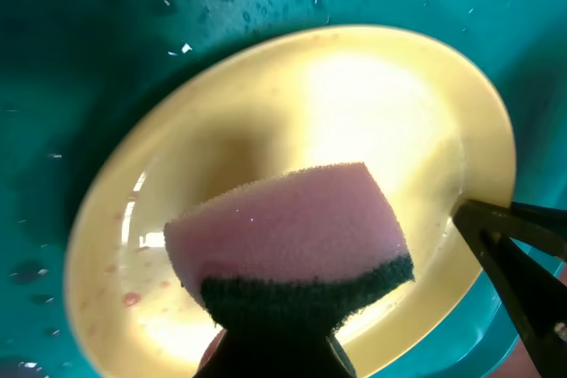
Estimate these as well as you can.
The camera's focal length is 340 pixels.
Input: Is the sponge too wide to fit between the fingers when they open to 23 mm?
[a] Yes
[b] No
Output: [a]
Input: In the picture, does the path from the teal tray at pixel (56, 67) to the sponge go down or up?
[a] down
[b] up
Output: [a]
Input: Could you check if the teal tray at pixel (56, 67) is to the left or right of the sponge in this image?
[a] left
[b] right
Output: [a]
